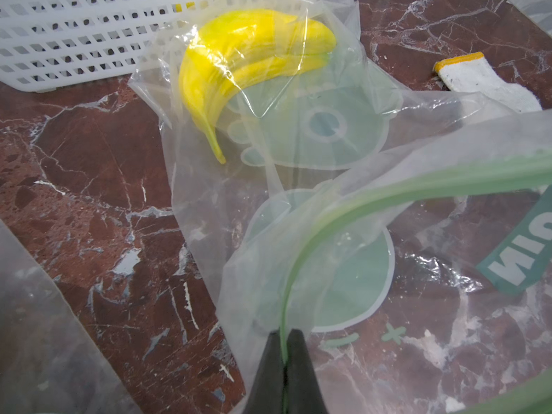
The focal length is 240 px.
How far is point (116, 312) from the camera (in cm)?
16.3
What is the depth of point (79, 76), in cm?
21.6
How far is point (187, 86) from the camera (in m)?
0.180
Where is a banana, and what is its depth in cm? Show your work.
Position in the image: (249, 47)
Endpoints: (192, 115), (294, 15)
Size in pixels = √((294 - 192)² + (115 - 15)²) = 143 px
True size ≈ 12.0 cm
Depth = focal length × true size / size in pixels = 240 × 12.0 / 143 = 20.1 cm
